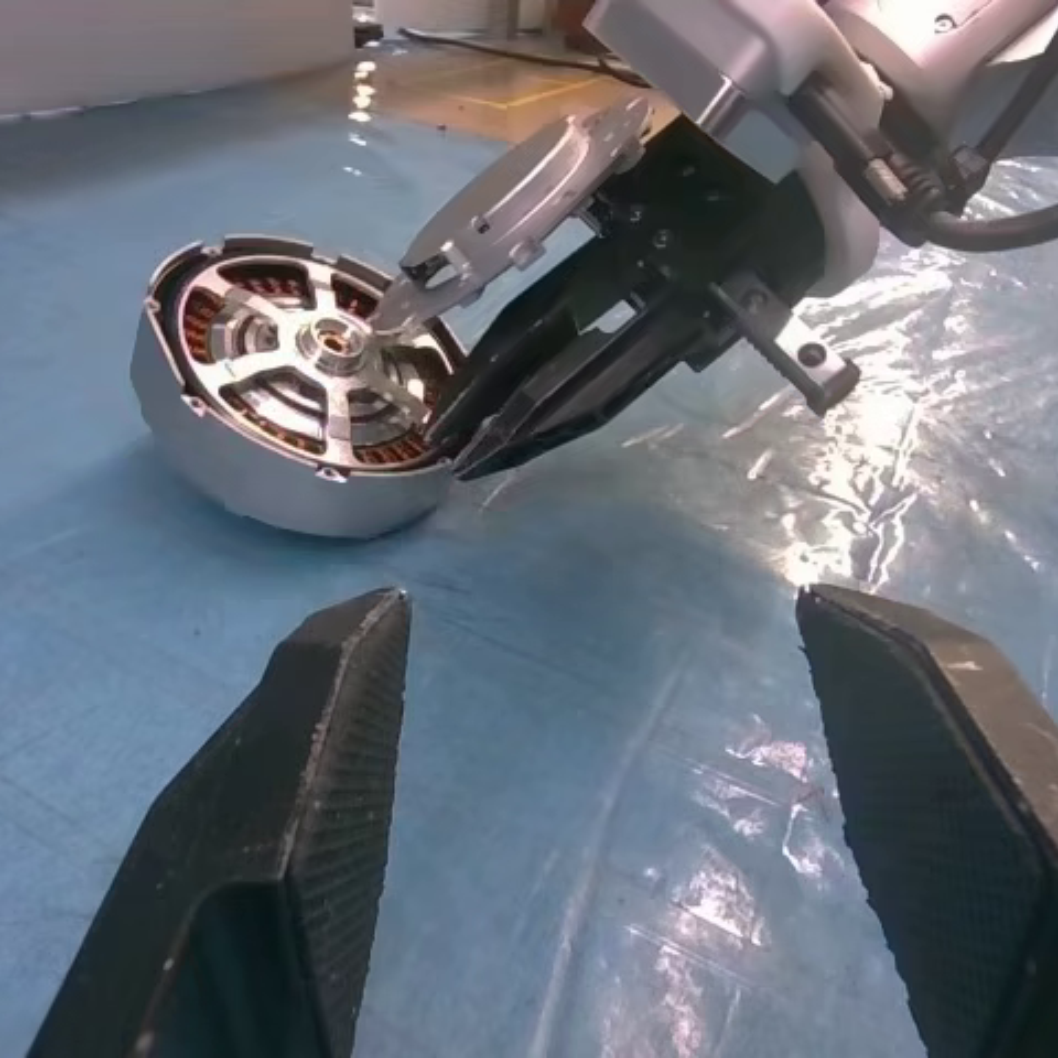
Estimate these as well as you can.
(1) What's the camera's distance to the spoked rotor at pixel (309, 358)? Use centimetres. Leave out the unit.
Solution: 22.5
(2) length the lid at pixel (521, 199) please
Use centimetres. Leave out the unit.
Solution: 7.7
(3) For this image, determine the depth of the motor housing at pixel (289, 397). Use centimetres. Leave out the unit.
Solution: 22.0
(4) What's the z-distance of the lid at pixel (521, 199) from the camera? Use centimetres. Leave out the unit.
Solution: 18.6
